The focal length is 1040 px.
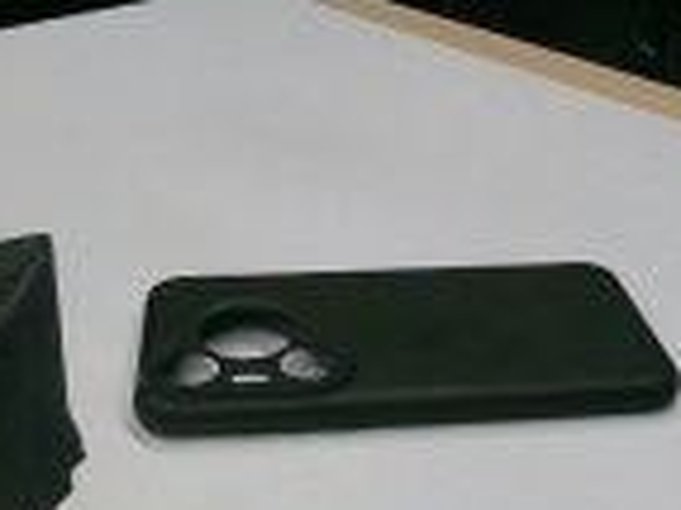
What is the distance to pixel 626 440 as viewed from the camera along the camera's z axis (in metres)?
0.300

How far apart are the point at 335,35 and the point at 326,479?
1.322 feet

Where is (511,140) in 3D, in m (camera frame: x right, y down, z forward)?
(0.083, -0.055, 0.496)

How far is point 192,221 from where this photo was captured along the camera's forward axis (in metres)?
0.417

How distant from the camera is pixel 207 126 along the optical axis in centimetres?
50.5

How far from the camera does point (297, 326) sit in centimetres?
33.3

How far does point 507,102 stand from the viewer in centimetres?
54.3

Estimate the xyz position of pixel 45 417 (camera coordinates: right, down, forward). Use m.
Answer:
(-0.027, 0.015, 0.096)

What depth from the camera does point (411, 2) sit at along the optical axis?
1.752m

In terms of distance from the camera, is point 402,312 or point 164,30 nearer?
point 402,312

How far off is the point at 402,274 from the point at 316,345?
0.179ft

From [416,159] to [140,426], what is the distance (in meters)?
0.217

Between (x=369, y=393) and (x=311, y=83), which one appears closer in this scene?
(x=369, y=393)

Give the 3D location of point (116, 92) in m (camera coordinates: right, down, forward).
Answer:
(-0.116, -0.084, 0.540)

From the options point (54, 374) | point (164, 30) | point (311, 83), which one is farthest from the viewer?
point (164, 30)

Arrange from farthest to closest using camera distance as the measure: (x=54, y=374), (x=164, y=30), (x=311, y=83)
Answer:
(x=164, y=30) > (x=311, y=83) > (x=54, y=374)

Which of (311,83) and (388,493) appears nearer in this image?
(388,493)

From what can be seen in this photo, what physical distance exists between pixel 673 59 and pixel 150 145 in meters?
1.697

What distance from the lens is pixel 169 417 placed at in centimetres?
29.7

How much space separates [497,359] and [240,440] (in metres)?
0.082

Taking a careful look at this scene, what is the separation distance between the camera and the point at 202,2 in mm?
693

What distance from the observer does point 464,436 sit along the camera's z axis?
0.991 feet

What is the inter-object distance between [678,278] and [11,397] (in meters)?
0.333
